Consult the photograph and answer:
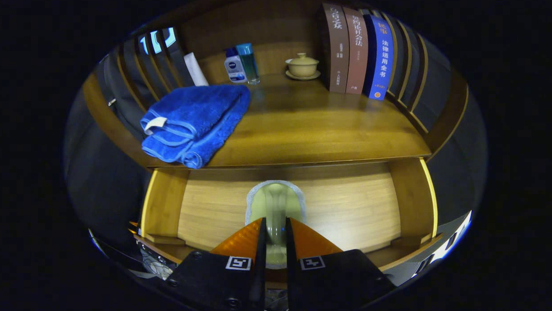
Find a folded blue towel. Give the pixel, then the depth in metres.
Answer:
[194,123], 0.173 metres

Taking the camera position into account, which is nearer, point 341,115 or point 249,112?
point 341,115

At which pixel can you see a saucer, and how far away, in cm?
(302, 78), 30.5 cm

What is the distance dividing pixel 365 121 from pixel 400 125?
82 millimetres

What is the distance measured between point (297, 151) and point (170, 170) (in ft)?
0.890

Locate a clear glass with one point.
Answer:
(276, 204)

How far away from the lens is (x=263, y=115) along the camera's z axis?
0.808 ft

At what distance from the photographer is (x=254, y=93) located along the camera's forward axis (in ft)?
0.996

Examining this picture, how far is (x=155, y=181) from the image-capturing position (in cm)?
21.4

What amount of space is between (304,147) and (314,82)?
23.5 centimetres

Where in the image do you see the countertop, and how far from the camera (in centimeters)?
[309, 128], 21.4 centimeters

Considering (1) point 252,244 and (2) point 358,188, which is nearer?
(1) point 252,244

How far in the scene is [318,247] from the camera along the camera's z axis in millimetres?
76

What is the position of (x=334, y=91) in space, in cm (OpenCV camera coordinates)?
(12.5, -15.9, 26.9)

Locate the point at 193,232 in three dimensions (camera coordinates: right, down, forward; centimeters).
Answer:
(-18.8, 19.7, 24.6)

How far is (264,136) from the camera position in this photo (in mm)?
214

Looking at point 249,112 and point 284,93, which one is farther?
point 284,93

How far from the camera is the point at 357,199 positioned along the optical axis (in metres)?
0.245

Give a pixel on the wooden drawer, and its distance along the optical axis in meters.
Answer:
(345, 209), 0.239 meters

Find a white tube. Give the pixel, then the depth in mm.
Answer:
(195, 69), 277 mm

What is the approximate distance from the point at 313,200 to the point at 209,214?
22.0cm

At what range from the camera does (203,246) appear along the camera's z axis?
228 mm

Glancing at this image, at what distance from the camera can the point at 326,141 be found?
194 millimetres
